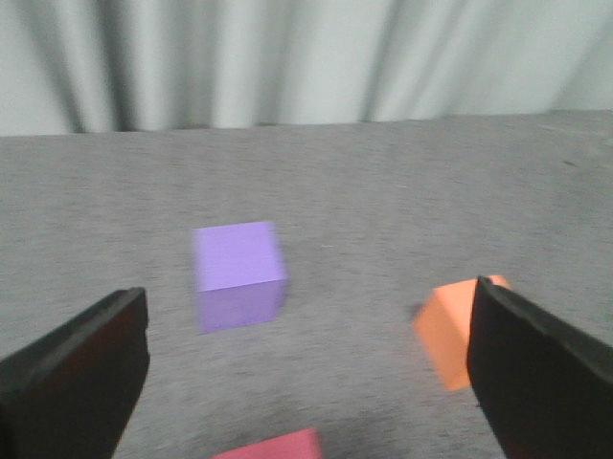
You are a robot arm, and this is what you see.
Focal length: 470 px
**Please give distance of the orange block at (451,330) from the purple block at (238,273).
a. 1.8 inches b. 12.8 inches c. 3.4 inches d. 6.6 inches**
d.

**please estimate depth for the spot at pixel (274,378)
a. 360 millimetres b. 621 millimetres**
a.

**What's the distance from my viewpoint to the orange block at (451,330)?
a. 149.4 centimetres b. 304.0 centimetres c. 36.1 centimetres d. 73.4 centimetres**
c.

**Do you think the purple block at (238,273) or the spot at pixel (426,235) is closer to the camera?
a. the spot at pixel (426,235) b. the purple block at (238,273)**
b.

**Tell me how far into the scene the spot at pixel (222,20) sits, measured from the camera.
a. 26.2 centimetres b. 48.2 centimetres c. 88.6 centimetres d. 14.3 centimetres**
b.

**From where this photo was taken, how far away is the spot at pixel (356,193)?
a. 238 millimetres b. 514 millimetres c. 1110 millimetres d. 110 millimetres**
b.

